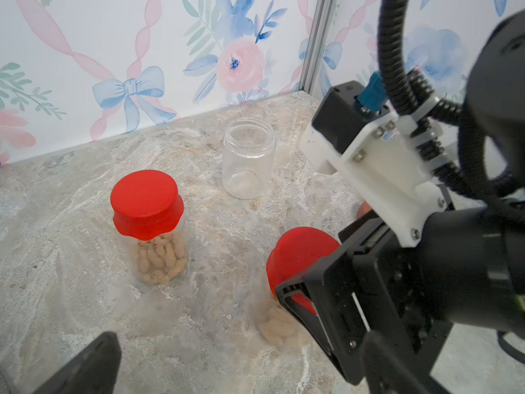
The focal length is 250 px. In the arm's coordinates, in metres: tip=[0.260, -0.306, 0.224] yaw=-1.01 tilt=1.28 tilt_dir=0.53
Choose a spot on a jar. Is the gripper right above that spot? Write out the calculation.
Jar: pixel (147, 202)
Where the gripper would land: below the image
Error right in the image ~ -0.085 m
Error up in the image ~ 0.139 m
Image right, in the arm's axes = (cos(yaw), sin(yaw)) = (cos(-1.01), sin(-1.01)) = (0.532, -0.847)
Image up, in the arm's axes = (-sin(yaw), cos(yaw)) = (0.847, 0.532)
Move = error right * image right + error up * image up = -0.085 * (0.532, -0.847) + 0.139 * (0.847, 0.532) = (0.073, 0.146) m
New position = tip + move = (0.260, -0.306) + (0.073, 0.146) = (0.333, -0.160) m
Distance to move = sqrt(0.073**2 + 0.146**2) = 0.163 m
Lined up (within 0.02 m)? 0.163 >= 0.02, so no
